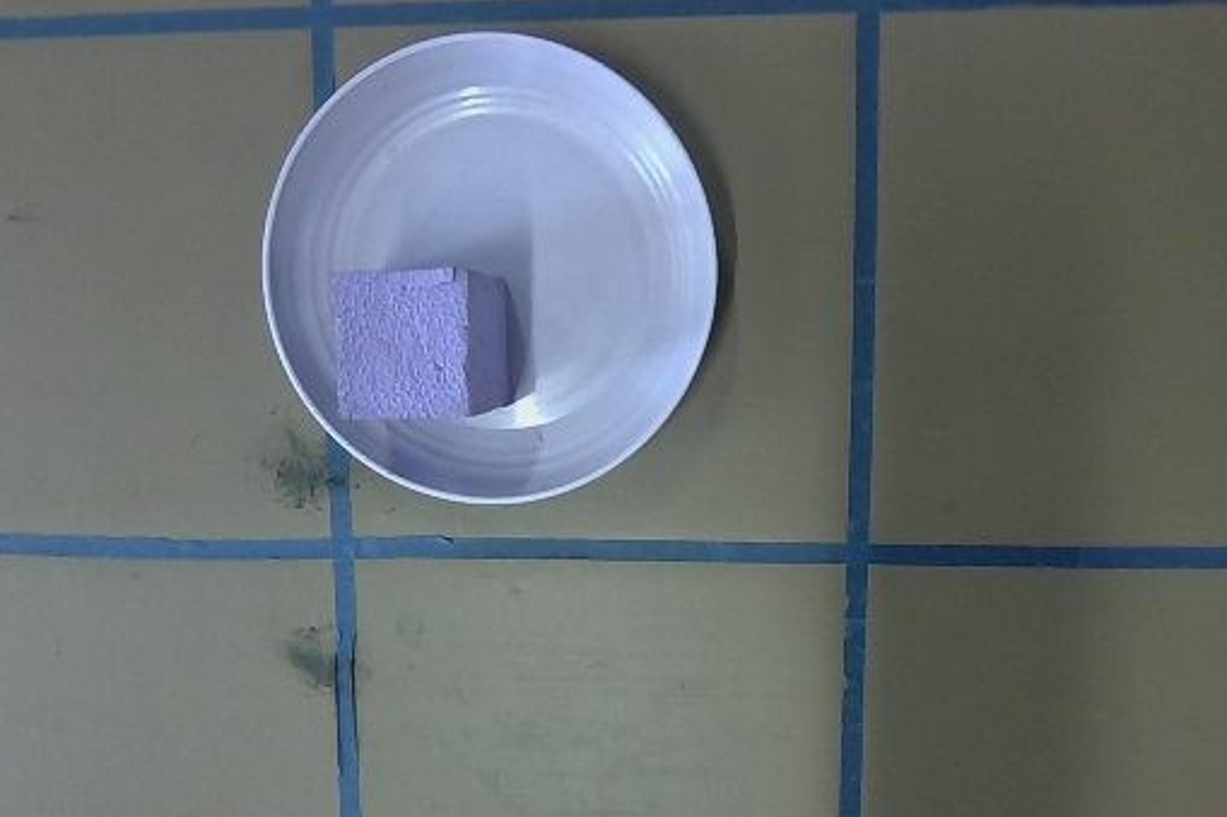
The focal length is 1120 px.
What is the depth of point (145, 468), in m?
0.53
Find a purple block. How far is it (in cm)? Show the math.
Pixel: (423, 345)
Endpoints: (333, 347), (506, 340)
Size in the image = √((506 - 333)² + (347 - 340)²) = 173 px
Real size ≈ 7.3 cm
Distance from the camera = focal length × real size / size in the image = 1120 × 7.3 / 173 = 47.3 cm
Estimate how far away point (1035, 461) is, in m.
0.49
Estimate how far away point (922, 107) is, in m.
0.48
